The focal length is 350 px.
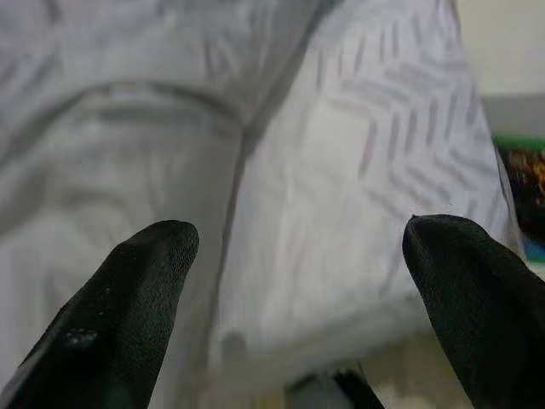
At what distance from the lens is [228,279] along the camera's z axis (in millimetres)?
193

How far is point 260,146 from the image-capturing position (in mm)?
221

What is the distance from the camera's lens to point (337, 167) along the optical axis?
0.706ft

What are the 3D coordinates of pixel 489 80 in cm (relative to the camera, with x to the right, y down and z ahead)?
(14.6, -8.4, 23.1)

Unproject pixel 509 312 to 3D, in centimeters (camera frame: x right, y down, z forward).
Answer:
(4.2, 2.0, 6.1)

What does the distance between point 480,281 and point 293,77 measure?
20.5cm

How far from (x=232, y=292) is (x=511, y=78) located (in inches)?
9.11

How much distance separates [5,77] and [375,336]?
0.30 meters

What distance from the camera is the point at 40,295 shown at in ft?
0.46

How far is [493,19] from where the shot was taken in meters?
0.25

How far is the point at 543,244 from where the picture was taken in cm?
19.2

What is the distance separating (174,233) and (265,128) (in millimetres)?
146

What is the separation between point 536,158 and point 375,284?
12.8cm

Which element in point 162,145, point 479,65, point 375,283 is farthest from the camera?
point 479,65

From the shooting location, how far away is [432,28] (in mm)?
255

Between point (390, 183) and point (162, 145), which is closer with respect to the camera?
point (162, 145)

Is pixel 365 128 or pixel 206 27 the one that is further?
pixel 365 128

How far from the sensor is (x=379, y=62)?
246 mm

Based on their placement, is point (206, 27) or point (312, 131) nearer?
point (206, 27)

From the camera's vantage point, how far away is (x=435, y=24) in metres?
0.26

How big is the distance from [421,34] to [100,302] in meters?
0.28

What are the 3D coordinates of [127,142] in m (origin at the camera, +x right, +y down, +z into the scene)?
(-0.064, -0.026, 0.147)

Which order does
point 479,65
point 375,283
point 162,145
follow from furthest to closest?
1. point 479,65
2. point 375,283
3. point 162,145
